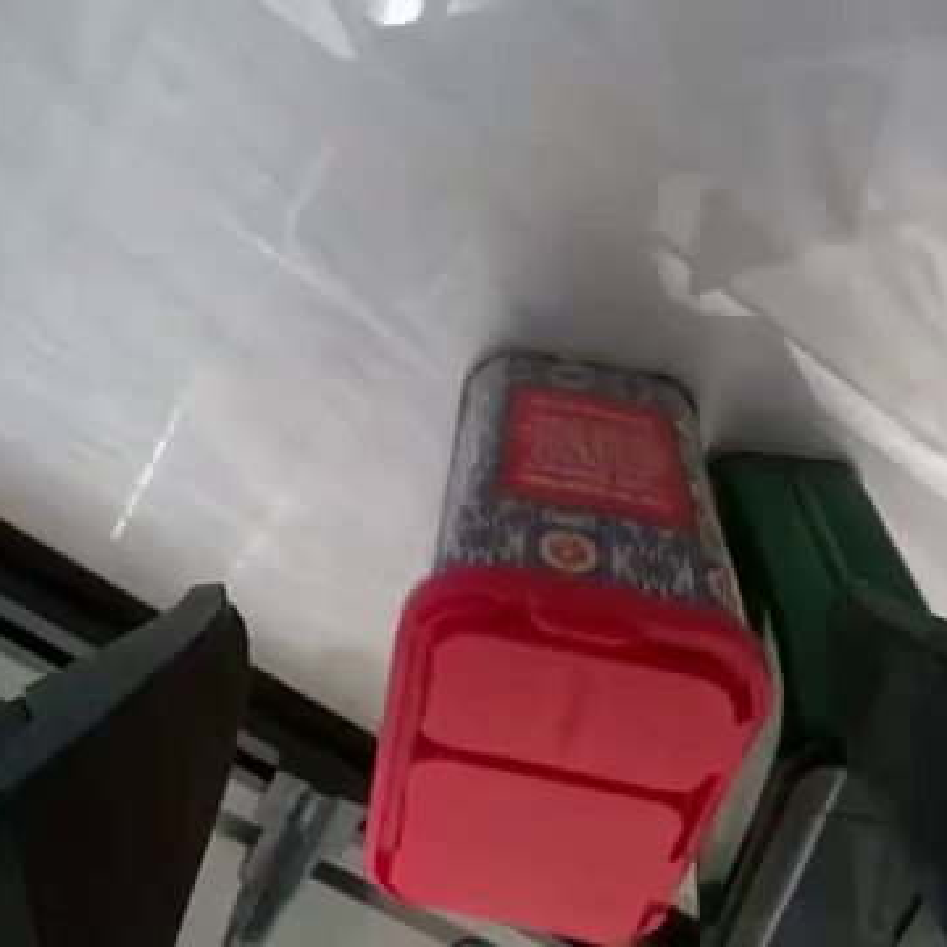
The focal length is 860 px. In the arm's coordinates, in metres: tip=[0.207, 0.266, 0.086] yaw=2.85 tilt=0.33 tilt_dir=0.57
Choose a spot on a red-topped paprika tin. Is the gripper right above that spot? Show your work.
Red-topped paprika tin: pixel (580, 674)
Going straight down, the gripper lands at: (533, 631)
Gap right in the picture ≈ 0.006 m
Gap up in the picture ≈ 0.000 m
Picture right, in the arm's axes = (cos(yaw), sin(yaw)) = (cos(2.85), sin(2.85)) = (-0.958, 0.287)
Picture up, in the arm's axes = (-sin(yaw), cos(yaw)) = (-0.287, -0.958)
Move = gap right × picture right + gap up × picture up = 0.006 × (-0.958, 0.287) + 0.000 × (-0.287, -0.958) = (-0.006, 0.002) m
Goal = tip + move = (0.207, 0.266) + (-0.006, 0.002) = (0.201, 0.268) m
Length of the move = √((-0.006)² + 0.002²) = 0.006 m
Lined up (within 0.02 m)? 0.006 < 0.02, so yes
